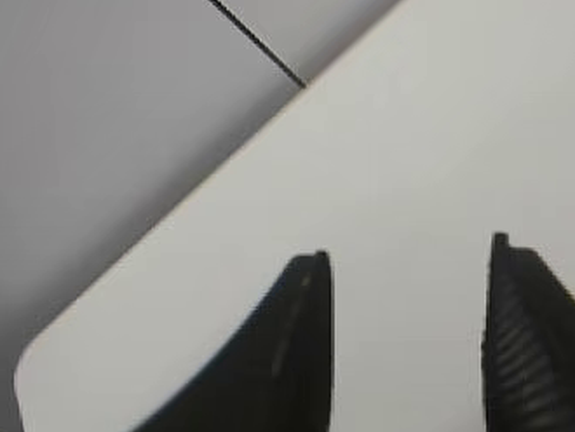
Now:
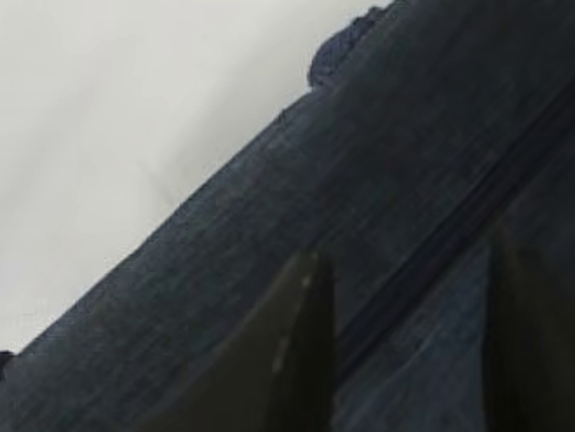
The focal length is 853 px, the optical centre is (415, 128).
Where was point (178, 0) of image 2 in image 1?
[385, 384]
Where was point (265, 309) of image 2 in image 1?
on the gripper
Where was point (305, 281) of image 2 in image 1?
on the gripper
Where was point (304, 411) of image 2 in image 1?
on the gripper
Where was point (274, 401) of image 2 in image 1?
on the gripper
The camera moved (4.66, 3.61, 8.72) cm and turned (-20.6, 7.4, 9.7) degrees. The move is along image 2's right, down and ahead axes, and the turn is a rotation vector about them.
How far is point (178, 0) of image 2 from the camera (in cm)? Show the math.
In image 1: (385, 384)
Lens distortion: small
Without the rotation = (385, 384) rotated by (20.6, -7.4, -9.7) degrees = (293, 83)
Shift in x = 293 - 178 = 115 px
Pixels from centre = 293 - 415 = -122 px
Depth = (focal length · move right - pixels from centre · move ahead) / shift = (853 · 4.66 - (-122) · 8.72) / 115 = (3974.98 - (-1063.84)) / 115 = 5038.82 / 115 = 43.8 cm
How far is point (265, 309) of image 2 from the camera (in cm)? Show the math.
In image 1: it moves with the camera, so can't triangulate
Depth by eye ≈ 10.0 cm
